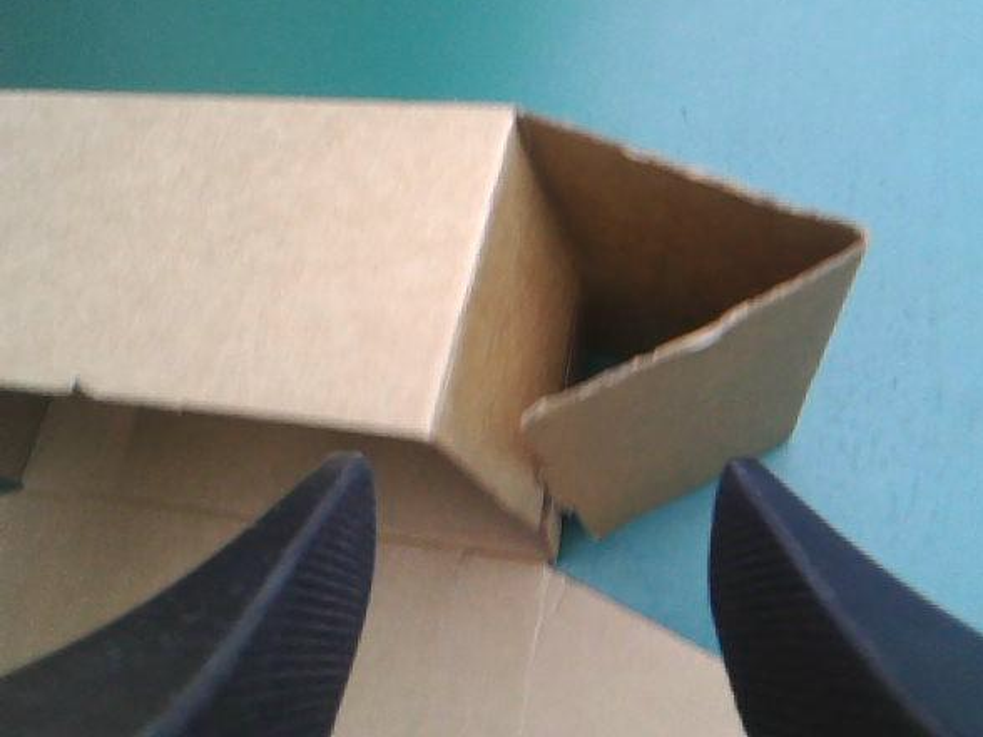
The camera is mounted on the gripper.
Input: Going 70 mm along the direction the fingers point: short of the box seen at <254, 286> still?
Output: yep
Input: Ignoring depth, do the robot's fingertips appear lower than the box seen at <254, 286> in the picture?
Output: Yep.
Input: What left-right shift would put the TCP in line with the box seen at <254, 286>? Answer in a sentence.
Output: I need to move sideways to line up with the box seen at <254, 286>, and the move is 80 mm left.
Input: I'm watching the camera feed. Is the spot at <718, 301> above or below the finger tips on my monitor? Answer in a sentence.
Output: The spot at <718, 301> appears above the finger tips in the image.
